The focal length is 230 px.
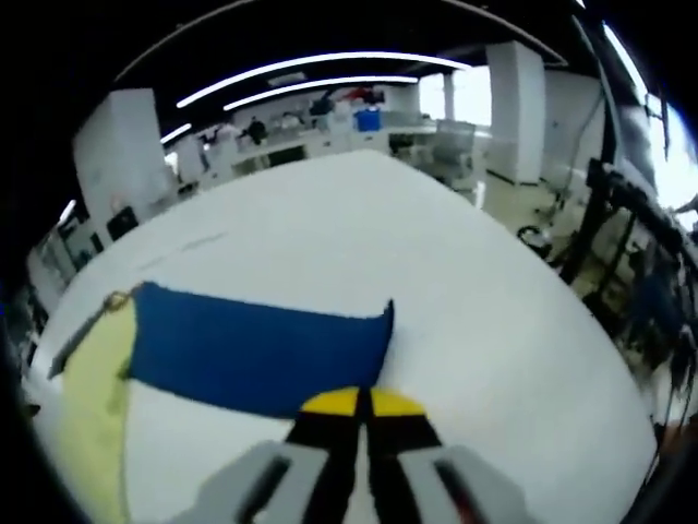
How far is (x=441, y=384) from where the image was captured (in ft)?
0.424

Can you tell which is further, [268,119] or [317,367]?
[268,119]

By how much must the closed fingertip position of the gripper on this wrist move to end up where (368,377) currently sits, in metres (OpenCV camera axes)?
(-0.005, 0.008, 0.017)

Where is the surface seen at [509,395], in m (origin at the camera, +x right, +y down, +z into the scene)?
(0.099, 0.075, 0.113)

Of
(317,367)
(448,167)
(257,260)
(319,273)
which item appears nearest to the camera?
(317,367)

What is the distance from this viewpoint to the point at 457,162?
1.683 m

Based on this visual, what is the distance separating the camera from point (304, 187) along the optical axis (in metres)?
0.520

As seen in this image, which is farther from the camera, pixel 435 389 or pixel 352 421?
pixel 435 389

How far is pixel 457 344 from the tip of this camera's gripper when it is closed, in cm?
6.5

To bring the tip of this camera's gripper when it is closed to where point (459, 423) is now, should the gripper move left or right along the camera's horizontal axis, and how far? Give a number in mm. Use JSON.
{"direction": "right", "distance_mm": 49}

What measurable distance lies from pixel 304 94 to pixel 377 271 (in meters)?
6.258

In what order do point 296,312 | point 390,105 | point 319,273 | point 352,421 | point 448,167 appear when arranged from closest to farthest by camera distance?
point 352,421 → point 296,312 → point 319,273 → point 448,167 → point 390,105

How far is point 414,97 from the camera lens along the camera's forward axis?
3.960 metres

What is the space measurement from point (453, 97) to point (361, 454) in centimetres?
550.1

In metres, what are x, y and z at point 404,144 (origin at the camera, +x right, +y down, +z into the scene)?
(0.635, -1.939, 2.771)

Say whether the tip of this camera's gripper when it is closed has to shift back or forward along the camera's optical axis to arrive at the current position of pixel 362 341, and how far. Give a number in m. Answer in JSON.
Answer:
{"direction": "forward", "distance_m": 0.043}

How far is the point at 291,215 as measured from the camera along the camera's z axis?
0.390 metres

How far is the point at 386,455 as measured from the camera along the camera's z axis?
0.182 ft

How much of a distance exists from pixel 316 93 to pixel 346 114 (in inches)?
161.88

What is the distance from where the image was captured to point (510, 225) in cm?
196.6

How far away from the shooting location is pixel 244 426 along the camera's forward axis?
11.8 centimetres

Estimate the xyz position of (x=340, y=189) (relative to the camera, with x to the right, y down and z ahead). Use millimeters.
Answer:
(-40, -202, 471)

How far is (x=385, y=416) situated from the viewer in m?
0.080

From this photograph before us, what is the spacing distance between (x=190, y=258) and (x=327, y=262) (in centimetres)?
27.9

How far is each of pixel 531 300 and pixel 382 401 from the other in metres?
0.173

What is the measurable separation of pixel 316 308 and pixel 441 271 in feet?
0.430

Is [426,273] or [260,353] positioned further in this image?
[426,273]
